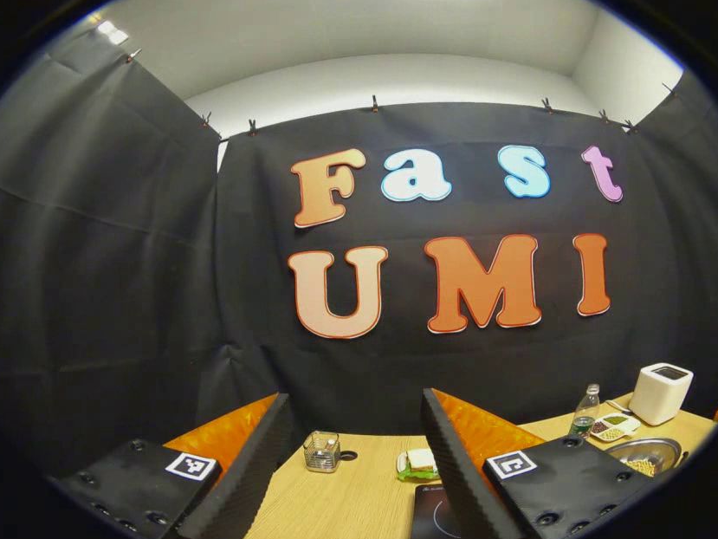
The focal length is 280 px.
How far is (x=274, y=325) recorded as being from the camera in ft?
2.997

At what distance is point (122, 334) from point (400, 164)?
40.03 inches

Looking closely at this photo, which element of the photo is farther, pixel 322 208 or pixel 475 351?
pixel 322 208

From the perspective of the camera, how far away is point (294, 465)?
0.511m

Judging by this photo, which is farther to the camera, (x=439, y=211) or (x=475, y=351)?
(x=439, y=211)

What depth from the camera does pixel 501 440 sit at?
79 millimetres

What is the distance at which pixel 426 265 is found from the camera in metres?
0.803

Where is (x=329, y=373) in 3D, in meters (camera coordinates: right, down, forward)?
(-0.093, 0.379, 0.834)

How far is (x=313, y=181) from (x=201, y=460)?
100.9cm

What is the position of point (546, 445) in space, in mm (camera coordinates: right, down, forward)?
(68, 71, 61)

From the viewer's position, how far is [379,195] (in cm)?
89.0

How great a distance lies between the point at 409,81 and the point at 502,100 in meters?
0.518

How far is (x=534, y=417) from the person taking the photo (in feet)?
2.121

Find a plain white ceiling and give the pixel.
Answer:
(384, 35)

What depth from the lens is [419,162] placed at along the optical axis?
0.878 m

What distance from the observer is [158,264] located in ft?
2.052

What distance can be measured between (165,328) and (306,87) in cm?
157.8

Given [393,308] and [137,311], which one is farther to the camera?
[393,308]
